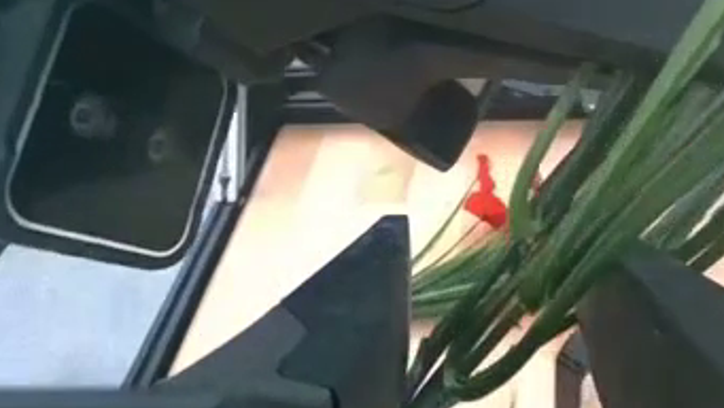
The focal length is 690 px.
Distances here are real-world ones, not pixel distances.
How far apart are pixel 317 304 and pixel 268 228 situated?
1.644ft

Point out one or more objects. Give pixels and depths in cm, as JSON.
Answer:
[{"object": "stems", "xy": [610, 181], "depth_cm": 9.2}]

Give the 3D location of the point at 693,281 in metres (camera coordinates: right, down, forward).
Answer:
(0.038, 0.009, 0.076)

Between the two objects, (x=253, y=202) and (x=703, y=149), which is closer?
(x=703, y=149)

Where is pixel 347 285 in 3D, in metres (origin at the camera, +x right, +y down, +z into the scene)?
(-0.001, 0.009, 0.082)

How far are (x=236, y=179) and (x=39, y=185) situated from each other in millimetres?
491

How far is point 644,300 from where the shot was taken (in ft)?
0.262

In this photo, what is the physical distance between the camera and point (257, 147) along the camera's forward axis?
63.7 centimetres

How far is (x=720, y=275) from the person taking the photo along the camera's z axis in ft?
0.940

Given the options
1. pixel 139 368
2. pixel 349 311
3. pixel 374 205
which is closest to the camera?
pixel 349 311

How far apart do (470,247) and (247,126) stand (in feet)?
0.779

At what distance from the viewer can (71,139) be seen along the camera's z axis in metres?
0.125

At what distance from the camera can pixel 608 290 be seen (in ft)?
0.307

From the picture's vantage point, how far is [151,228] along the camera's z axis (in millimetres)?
140

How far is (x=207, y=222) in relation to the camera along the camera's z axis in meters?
0.595

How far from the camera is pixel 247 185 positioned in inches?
24.30

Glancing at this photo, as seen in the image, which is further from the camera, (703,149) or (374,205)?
(374,205)

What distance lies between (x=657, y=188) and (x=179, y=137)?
90 millimetres
